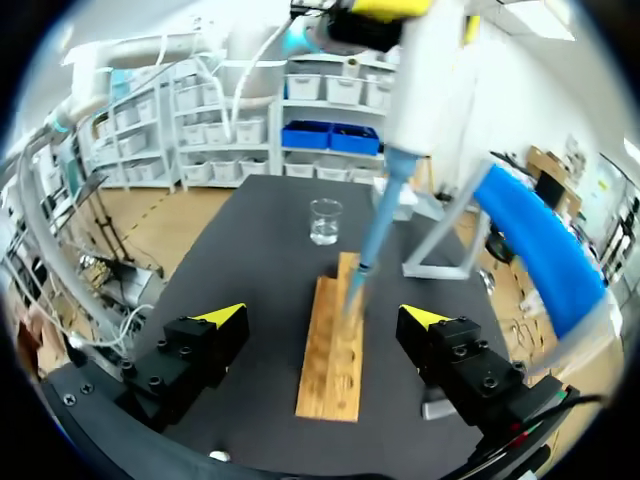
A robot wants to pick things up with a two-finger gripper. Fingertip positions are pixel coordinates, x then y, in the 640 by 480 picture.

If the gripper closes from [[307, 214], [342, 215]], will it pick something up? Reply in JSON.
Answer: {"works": true}

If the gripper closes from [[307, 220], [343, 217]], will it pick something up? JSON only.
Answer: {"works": true}

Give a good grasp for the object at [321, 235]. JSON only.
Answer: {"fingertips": [[305, 217], [344, 220]]}

